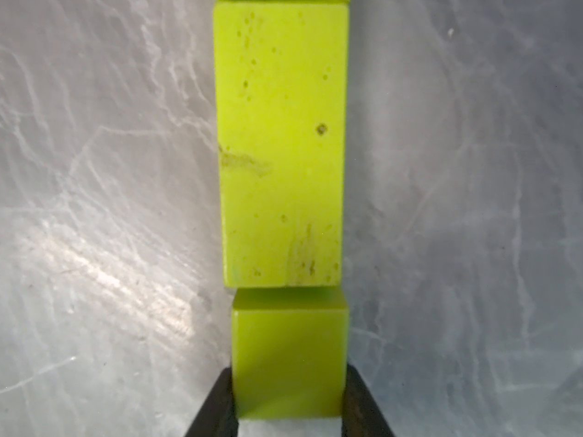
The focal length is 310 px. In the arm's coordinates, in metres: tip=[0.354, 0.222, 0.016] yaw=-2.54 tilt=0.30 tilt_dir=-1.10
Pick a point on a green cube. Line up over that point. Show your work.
Green cube: pixel (291, 349)
Spot straight below the gripper: (292, 384)
Gap right in the picture ~ -0.001 m
Gap up in the picture ~ 0.019 m
Picture right, in the arm's axes = (cos(yaw), sin(yaw)) = (cos(-2.54), sin(-2.54)) = (-0.824, -0.566)
Picture up, in the arm's axes = (-sin(yaw), cos(yaw)) = (0.566, -0.824)
Move = gap right * picture right + gap up * picture up = -0.001 * (-0.824, -0.566) + 0.019 * (0.566, -0.824) = (0.012, -0.015) m
Target = tip + move = (0.354, 0.222) + (0.012, -0.015) = (0.366, 0.207) m
Length of the move = sqrt(0.012**2 + (-0.015)**2) = 0.019 m
Lined up already (within 0.02 m)? 0.019 < 0.02, so yes
